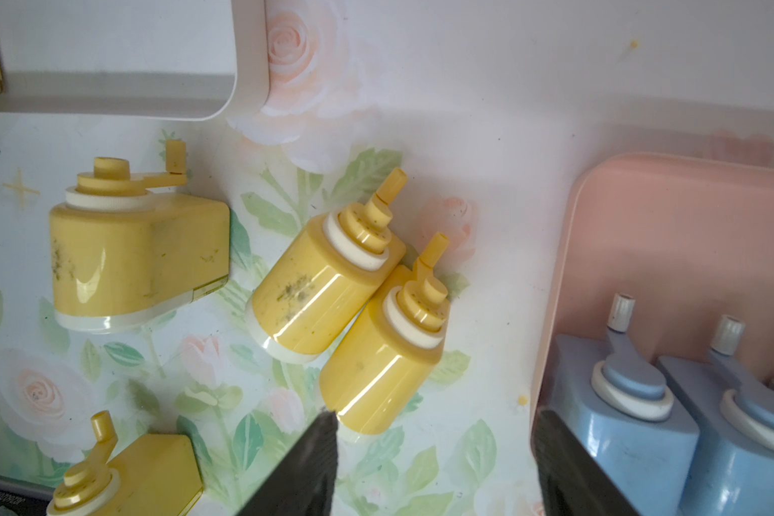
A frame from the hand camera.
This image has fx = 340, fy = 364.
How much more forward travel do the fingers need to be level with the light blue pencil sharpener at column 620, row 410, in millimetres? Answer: 44 millimetres
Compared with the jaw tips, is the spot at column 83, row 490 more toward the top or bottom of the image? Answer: Bottom
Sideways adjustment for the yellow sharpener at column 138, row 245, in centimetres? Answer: 16.0 centimetres to the left
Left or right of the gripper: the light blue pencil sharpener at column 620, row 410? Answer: Right
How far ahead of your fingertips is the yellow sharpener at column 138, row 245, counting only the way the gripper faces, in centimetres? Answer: 9.4 centimetres
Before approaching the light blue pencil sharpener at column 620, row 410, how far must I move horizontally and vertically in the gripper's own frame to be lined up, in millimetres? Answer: 85 millimetres to the right, 51 millimetres down
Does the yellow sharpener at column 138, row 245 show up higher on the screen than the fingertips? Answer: Yes
